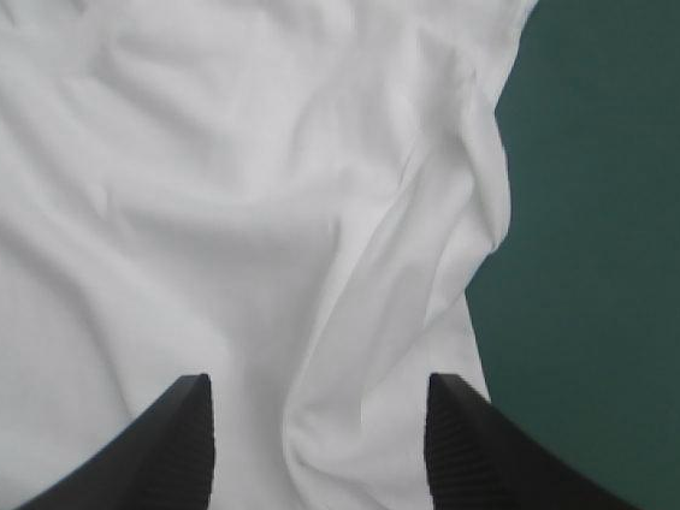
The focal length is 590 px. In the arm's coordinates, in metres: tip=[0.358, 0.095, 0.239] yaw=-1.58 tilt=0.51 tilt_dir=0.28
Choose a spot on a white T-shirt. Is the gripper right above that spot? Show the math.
White T-shirt: pixel (249, 193)
Where the gripper would land: (361, 371)
Offset right in the image ≈ -0.050 m
Offset up in the image ≈ 0.080 m
Image right, in the arm's axes = (cos(yaw), sin(yaw)) = (cos(-1.58), sin(-1.58)) = (-0.009, -1.000)
Image up, in the arm's axes = (-sin(yaw), cos(yaw)) = (1.000, -0.009)
Move = offset right · image right + offset up · image up = -0.050 · (-0.009, -1.000) + 0.080 · (1.000, -0.009) = (0.080, 0.049) m
Target = tip + move = (0.358, 0.095) + (0.080, 0.049) = (0.438, 0.144) m
Distance to move = √(0.080² + 0.049²) = 0.094 m
Lined up (within 0.02 m)? 0.094 ≥ 0.02, so no
